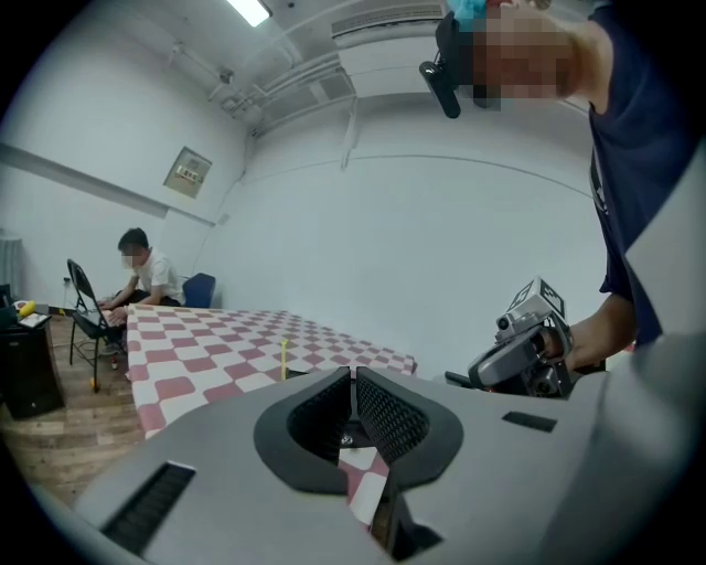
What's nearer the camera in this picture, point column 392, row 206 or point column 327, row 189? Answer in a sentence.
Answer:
Point column 392, row 206 is the nearer one.
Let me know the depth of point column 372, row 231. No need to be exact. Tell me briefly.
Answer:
About 1.10 m.
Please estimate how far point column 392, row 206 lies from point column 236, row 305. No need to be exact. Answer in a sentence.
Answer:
It's about 1.76 m.
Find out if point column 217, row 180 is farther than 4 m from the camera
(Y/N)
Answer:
N.
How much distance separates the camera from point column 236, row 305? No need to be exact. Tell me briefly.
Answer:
1.56 m, roughly.
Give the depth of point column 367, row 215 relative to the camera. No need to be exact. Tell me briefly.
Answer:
Roughly 1.12 m from the viewpoint.
